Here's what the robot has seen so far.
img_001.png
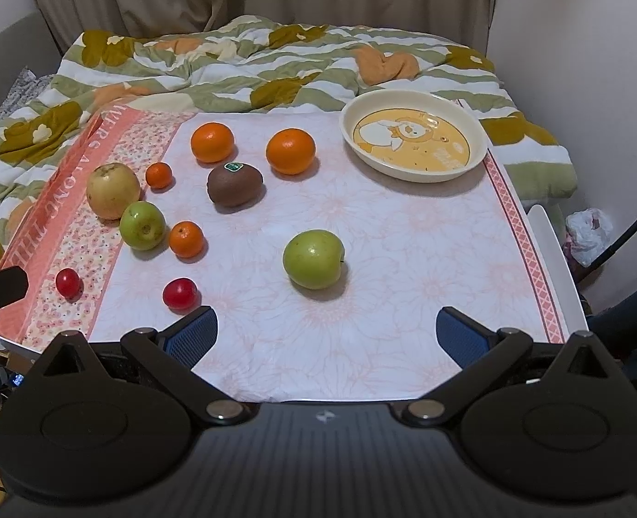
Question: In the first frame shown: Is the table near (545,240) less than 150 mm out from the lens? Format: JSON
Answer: {"estimate": false}

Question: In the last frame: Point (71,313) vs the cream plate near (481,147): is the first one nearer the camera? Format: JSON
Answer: {"estimate": true}

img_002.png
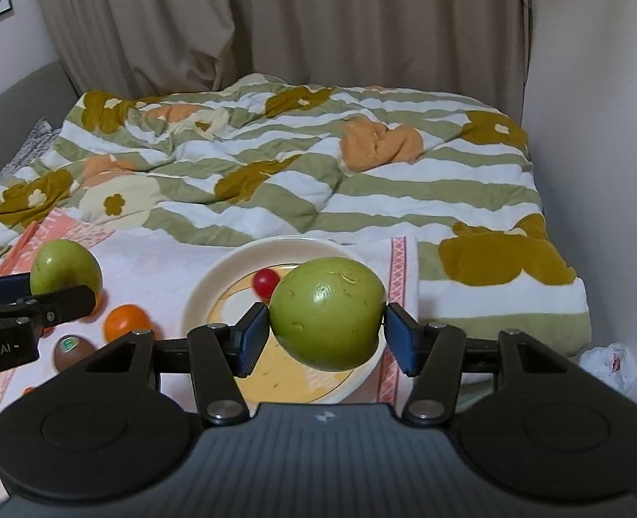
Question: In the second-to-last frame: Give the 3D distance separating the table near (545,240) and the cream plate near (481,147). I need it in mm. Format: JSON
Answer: {"estimate_mm": 154}

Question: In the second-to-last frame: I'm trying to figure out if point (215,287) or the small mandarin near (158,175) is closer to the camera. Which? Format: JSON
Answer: {"estimate": "point (215,287)"}

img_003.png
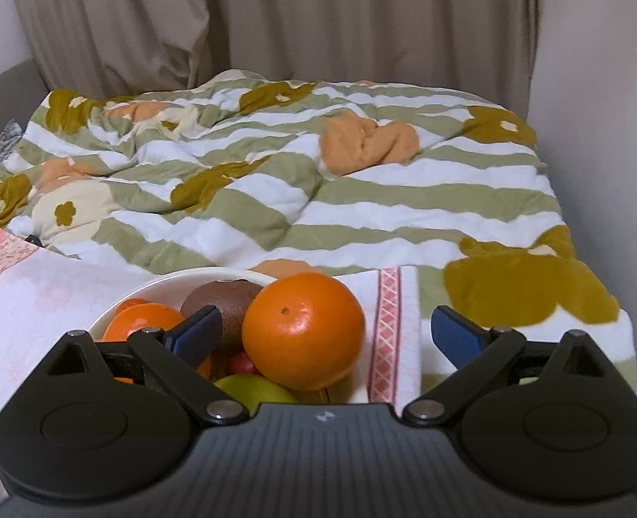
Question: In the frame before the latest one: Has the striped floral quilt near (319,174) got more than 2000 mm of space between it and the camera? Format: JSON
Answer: {"estimate": false}

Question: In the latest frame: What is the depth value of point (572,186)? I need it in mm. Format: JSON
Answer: {"estimate_mm": 688}

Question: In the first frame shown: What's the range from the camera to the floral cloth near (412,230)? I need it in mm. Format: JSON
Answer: {"estimate_mm": 360}

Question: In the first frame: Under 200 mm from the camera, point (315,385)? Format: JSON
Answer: {"estimate": false}

